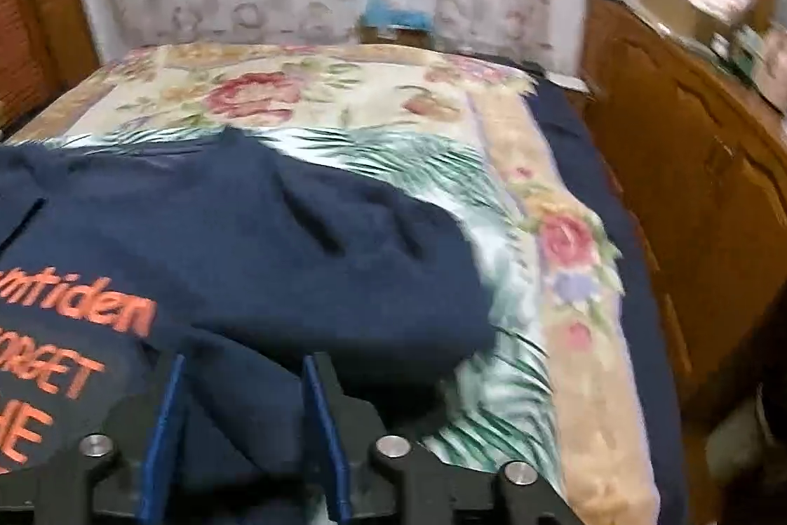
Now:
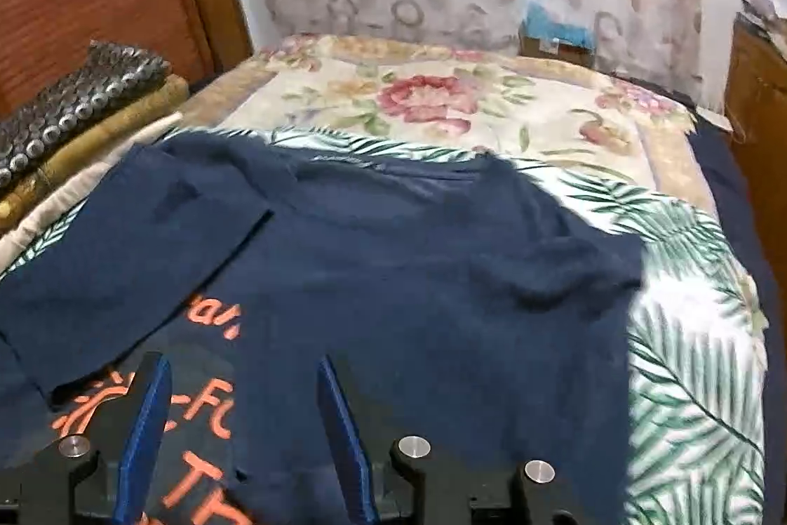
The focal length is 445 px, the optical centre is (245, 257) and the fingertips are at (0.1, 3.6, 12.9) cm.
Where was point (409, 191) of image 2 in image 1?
[153, 168]
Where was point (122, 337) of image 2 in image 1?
out of view
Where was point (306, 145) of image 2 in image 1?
[84, 144]
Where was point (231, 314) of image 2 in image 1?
[12, 280]
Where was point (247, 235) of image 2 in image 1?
[24, 220]
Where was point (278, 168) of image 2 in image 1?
[55, 165]
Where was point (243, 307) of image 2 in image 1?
[23, 274]
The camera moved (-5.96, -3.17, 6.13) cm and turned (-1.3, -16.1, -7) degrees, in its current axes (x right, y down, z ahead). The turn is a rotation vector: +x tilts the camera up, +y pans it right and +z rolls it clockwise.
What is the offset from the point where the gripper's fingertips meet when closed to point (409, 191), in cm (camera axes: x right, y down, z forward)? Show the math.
Same point in image 1: (153, 168)
Lens distortion: too large to triangulate
Depth ≈ 21.2 cm
Right of the camera ≈ 8.3 cm
Down from the camera ≈ -3.3 cm
From the fingertips = (right, down, depth) - fingertips = (8.3, -3.3, 21.2) - (0.1, 3.6, 12.9) = (8.2, -6.9, 8.3) cm
Between the fingers? no
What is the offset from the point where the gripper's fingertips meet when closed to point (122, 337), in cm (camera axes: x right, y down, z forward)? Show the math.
Same point in image 1: out of view, so can't triangulate
Depth ≈ 18.9 cm
Right of the camera ≈ -5.4 cm
Down from the camera ≈ 3.5 cm
From the fingertips = (right, down, depth) - fingertips = (-5.4, 3.5, 18.9) - (0.1, 3.6, 12.9) = (-5.5, -0.1, 6.0) cm
Between the fingers? no
